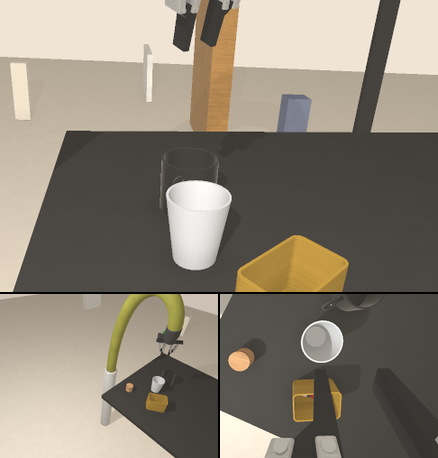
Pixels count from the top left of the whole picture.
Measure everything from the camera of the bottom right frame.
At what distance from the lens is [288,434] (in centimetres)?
41.7

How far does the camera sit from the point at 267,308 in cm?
27.8

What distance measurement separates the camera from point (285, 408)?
0.383 metres

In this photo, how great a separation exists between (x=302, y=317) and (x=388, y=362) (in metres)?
0.253

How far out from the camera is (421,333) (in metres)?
0.392

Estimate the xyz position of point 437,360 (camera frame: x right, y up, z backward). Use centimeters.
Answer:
(28.1, 4.8, -43.4)

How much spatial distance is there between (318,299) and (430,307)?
27.4 cm

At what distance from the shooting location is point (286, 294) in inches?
10.93

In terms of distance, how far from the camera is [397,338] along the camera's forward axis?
381mm

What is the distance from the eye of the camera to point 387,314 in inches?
13.80

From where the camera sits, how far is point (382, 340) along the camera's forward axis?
1.226 feet

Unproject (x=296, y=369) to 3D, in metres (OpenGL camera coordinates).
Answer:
(-0.084, 0.019, -0.348)
